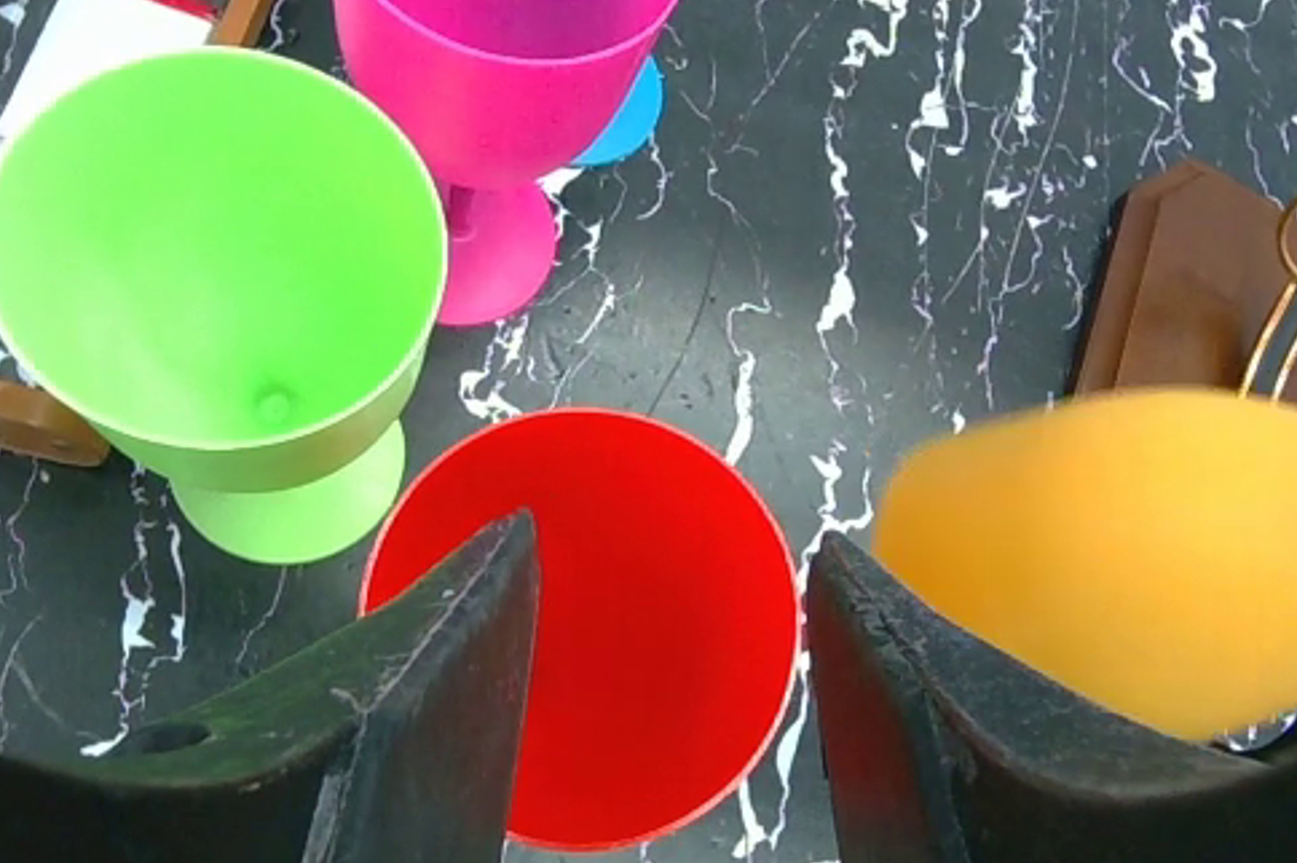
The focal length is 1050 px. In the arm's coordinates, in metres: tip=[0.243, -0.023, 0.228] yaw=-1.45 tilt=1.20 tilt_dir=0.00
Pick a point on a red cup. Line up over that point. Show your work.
Red cup: at (620, 644)
Spot straight below the gripper: (547, 628)
Offset right in the picture ≈ 0.015 m
Offset up in the picture ≈ -0.003 m
Picture right, in the arm's axes = (cos(yaw), sin(yaw)) = (cos(-1.45), sin(-1.45)) = (0.121, -0.993)
Picture up, in the arm's axes = (-sin(yaw), cos(yaw)) = (0.993, 0.121)
Move = offset right × picture right + offset up × picture up = 0.015 × (0.121, -0.993) + (-0.003) × (0.993, 0.121) = (-0.001, -0.015) m
New position = tip + move = (0.243, -0.023) + (-0.001, -0.015) = (0.242, -0.038) m
Distance to move = √((-0.001)² + (-0.015)²) = 0.015 m
Already lined up (within 0.02 m)? 0.015 < 0.02, so yes
